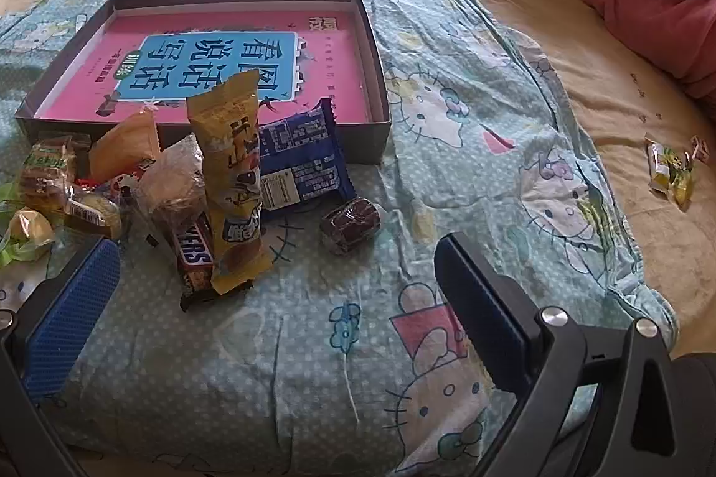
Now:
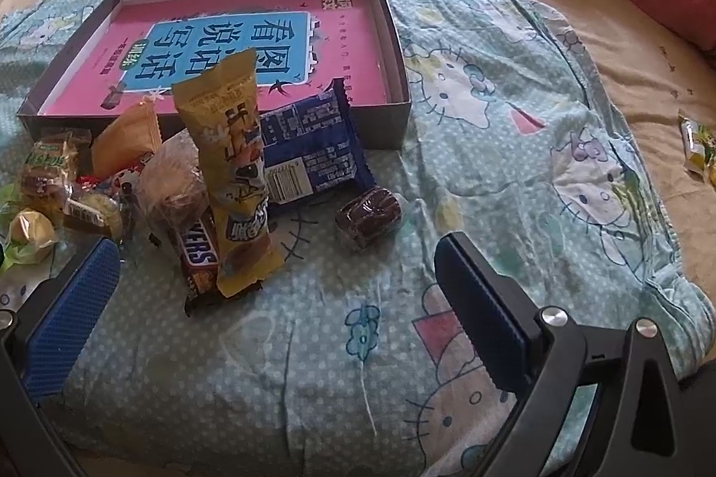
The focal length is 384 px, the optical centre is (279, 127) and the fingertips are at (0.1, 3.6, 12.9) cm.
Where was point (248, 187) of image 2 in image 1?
[246, 192]
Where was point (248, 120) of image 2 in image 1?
[249, 132]
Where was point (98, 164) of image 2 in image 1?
[96, 168]
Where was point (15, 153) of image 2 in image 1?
[12, 154]
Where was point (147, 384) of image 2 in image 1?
[144, 376]
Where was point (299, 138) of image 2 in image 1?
[289, 151]
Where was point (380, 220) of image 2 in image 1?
[361, 227]
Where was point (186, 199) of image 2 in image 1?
[185, 203]
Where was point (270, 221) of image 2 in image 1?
[262, 225]
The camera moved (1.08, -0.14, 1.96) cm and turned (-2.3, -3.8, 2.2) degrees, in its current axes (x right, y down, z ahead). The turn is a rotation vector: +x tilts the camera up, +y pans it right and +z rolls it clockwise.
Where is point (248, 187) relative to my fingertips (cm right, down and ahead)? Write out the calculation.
Same point in image 1: (246, 192)
Lens distortion: small
Without the rotation = (246, 192) rotated by (2.3, 3.8, -2.2) degrees = (274, 177)
Disparity in x = 274 − 248 = 26 px
Pixels from centre = 274 − 279 = -5 px
Depth = (focal length × move right − pixels from centre × move ahead) ÷ disparity = (384 × 1.08 − (-5) × 1.96) ÷ 26 = (414.72 − (-9.8)) ÷ 26 = 424.52 ÷ 26 = 16.3 cm
Right of the camera = (x − centre x) × depth ÷ focal length = (248 − 279) × 16.3 ÷ 384 = -1.3 cm
Down from the camera = (y − centre y) × depth ÷ focal length = (187 − 127) × 16.3 ÷ 384 = 2.5 cm
From the fingertips = (right, down, depth) − fingertips = (-1.3, 2.5, 16.3) − (0.1, 3.6, 12.9) = (-1.4, -1.1, 3.4) cm
Between the fingers? no
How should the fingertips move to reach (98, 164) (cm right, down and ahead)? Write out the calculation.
Same point in image 1: (96, 168)
Lens distortion: noticeable, but triangulation still works here
Without the rotation = (96, 168) rotated by (2.3, 3.8, -2.2) degrees = (128, 158)
Disparity in x = 128 − 98 = 30 px
Pixels from centre = 128 − 279 = -151 px
Depth = (focal length × move right − pixels from centre × move ahead) ÷ disparity = (384 × 1.08 − (-151) × 1.96) ÷ 30 = (414.72 − (-295.96)) ÷ 30 = 710.68 ÷ 30 = 23.7 cm
Right of the camera ≈ -12.2 cm
Down from the camera ≈ 2.5 cm
From the fingertips = (right, down, depth) − fingertips = (-12.2, 2.5, 23.7) − (0.1, 3.6, 12.9) = (-12.3, -1.1, 10.8) cm
Between the fingers? no
